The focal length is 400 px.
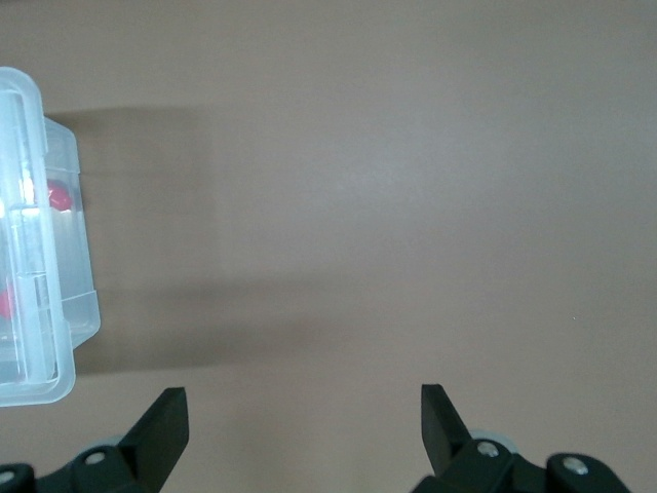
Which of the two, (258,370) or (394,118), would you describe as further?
(258,370)

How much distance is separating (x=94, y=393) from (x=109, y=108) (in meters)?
0.47

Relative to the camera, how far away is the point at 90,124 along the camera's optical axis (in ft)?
2.04

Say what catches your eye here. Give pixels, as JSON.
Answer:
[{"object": "clear box", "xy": [63, 309]}]

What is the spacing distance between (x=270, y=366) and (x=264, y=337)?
0.05m

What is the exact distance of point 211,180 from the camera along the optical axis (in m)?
0.63

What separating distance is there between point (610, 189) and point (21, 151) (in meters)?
0.83

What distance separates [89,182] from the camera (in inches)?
24.87

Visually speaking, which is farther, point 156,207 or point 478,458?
point 156,207

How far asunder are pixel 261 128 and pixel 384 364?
430 mm

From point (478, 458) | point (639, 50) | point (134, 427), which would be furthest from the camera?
point (639, 50)

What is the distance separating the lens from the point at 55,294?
494 mm

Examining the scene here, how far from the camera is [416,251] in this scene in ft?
2.10

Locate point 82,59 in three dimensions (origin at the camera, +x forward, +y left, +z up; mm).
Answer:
(613, 387, 294)

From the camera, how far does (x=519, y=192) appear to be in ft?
2.07

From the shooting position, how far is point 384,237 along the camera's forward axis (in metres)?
0.64

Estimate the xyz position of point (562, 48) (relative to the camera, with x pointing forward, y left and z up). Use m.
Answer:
(0.608, -0.357, 0.308)

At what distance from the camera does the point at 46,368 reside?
1.617 feet
